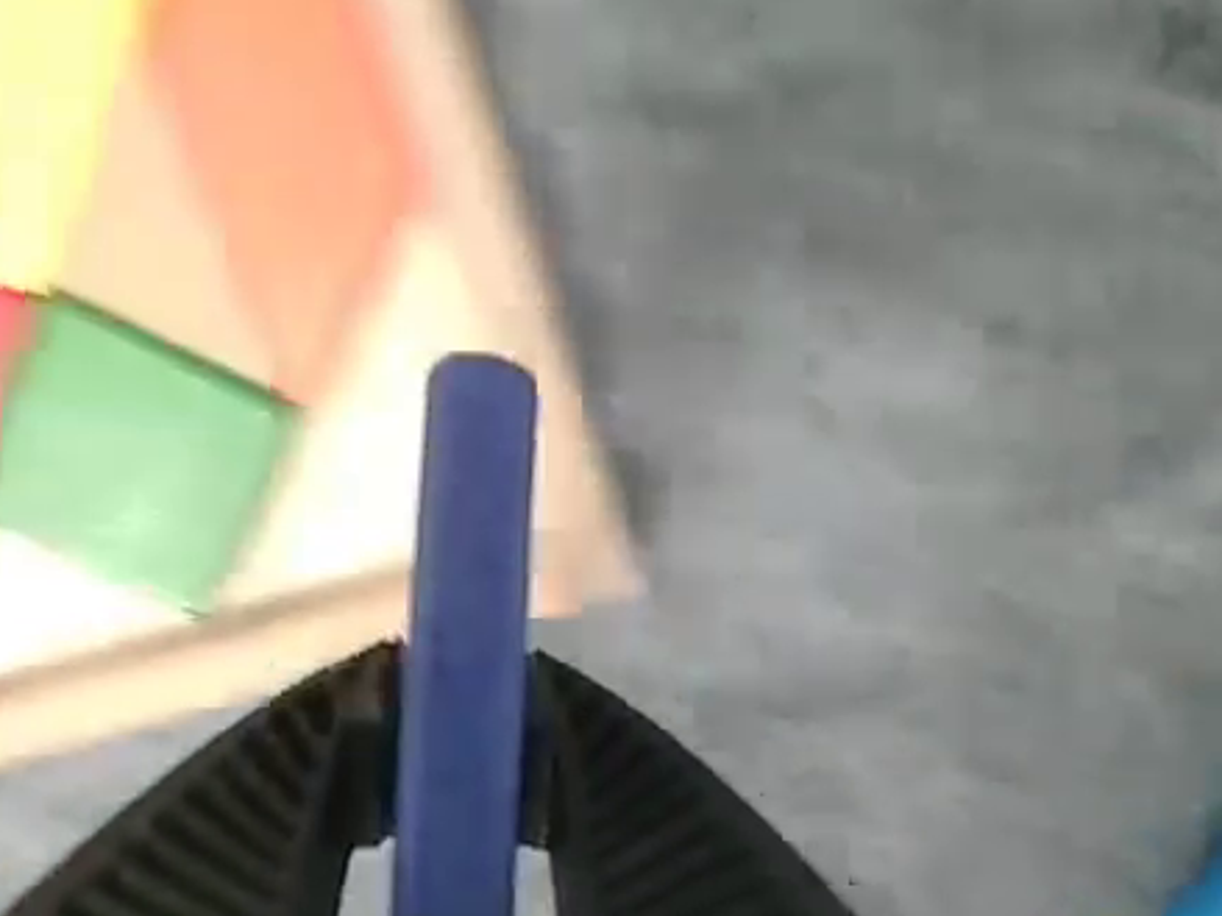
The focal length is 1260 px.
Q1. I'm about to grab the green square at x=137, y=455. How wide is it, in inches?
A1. The green square at x=137, y=455: about 1.4 inches.

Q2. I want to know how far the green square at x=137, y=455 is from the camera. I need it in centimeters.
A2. Estimated at 17.6 centimeters.

